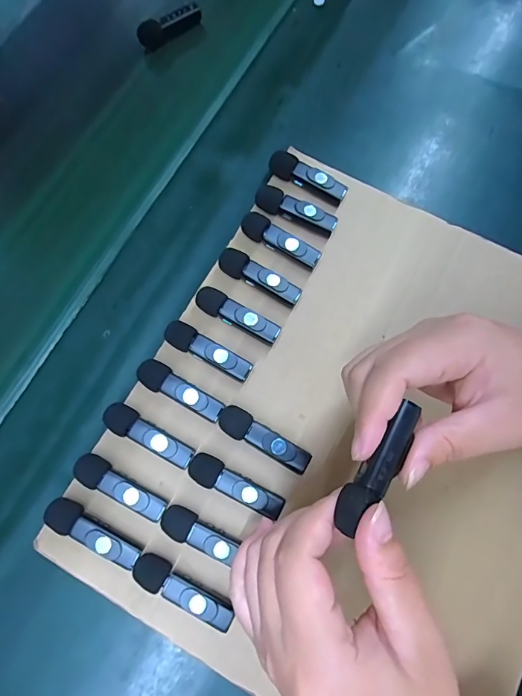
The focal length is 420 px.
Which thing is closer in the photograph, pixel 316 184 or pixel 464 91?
pixel 316 184

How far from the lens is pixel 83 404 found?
29.6 centimetres

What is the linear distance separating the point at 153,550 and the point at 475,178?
0.373 meters

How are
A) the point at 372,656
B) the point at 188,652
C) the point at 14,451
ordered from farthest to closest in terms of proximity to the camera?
the point at 14,451, the point at 188,652, the point at 372,656

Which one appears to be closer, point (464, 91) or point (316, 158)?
point (316, 158)

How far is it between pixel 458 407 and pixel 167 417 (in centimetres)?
18.5

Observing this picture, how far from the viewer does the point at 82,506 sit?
266mm

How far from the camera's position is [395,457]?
0.184 meters

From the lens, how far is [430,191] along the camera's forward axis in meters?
0.344

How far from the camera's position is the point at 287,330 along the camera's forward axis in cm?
30.9

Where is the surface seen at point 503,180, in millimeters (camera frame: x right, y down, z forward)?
(198, -137, 350)

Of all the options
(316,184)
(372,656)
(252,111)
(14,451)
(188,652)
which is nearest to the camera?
(372,656)

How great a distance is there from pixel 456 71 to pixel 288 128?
0.169m

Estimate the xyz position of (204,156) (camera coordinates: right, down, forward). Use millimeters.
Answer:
(-48, -164, 361)

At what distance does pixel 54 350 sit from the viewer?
31.6 cm

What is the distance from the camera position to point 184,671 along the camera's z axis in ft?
0.825

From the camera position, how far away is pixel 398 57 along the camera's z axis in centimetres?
39.4

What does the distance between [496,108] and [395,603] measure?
16.13 inches

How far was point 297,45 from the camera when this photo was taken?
0.393 metres

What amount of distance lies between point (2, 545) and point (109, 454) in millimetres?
88

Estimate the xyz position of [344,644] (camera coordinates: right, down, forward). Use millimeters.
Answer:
(30, 108, 153)

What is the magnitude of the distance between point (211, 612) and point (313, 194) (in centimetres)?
30.3

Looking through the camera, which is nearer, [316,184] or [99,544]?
[99,544]
